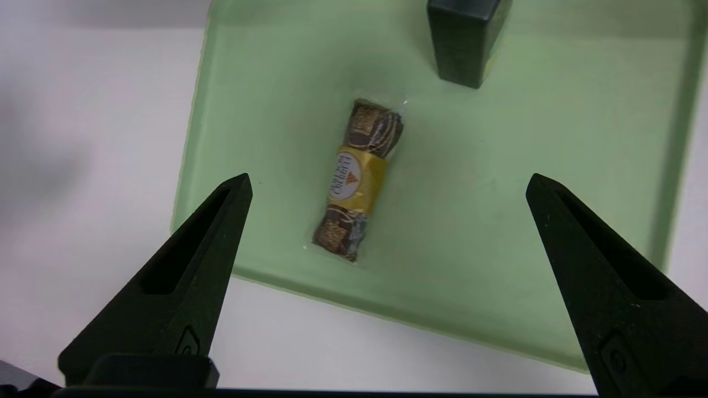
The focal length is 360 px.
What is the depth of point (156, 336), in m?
0.063
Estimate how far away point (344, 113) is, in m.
0.302
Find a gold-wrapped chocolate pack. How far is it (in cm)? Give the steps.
Position in the image: (374, 127)
Edges: (330, 251), (382, 106)
Size in pixels = √((382 - 330)² + (251 - 106)²) = 154 px
Physical size ≈ 11.3 cm
Depth = focal length · physical size / size in pixels = 360 · 11.3 / 154 = 26.4 cm
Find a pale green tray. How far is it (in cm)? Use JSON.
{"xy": [576, 115], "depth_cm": 25.1}
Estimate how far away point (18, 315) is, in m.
0.409
